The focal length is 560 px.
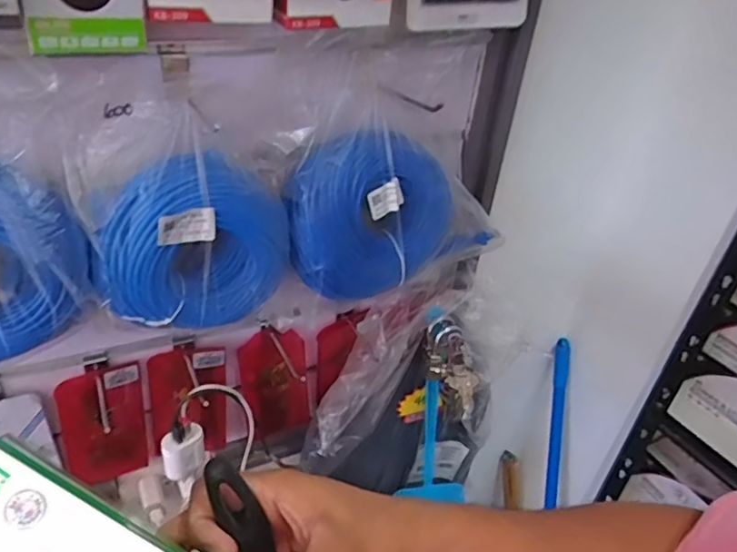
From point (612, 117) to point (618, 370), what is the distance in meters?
0.649

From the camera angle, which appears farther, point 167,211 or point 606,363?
point 606,363

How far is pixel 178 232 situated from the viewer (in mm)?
465

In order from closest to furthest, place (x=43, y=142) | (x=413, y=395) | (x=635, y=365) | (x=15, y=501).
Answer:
(x=15, y=501) < (x=43, y=142) < (x=413, y=395) < (x=635, y=365)

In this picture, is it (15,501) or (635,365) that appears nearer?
(15,501)

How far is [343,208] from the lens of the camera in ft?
1.788

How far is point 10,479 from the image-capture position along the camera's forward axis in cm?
21.8

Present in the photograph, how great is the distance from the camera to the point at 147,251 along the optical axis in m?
0.458

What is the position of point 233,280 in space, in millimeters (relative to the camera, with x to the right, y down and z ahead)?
(-127, 4, 519)

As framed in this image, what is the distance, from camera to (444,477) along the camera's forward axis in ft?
3.123

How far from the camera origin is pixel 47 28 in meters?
0.367

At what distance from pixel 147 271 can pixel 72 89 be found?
0.151 metres

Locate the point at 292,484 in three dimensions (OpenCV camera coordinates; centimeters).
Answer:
(-4.2, 11.4, 30.7)

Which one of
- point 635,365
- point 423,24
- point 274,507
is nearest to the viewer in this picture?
point 274,507

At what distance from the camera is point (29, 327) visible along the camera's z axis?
450 mm

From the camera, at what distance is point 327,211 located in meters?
0.540

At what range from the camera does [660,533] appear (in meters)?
0.378

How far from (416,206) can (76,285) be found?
330 mm

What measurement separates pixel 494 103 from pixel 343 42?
0.654 feet

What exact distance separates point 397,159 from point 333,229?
0.093 metres

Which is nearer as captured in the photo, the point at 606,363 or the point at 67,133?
the point at 67,133

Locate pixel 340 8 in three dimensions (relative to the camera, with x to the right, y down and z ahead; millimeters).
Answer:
(-23, -214, 451)

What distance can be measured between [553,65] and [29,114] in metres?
0.459
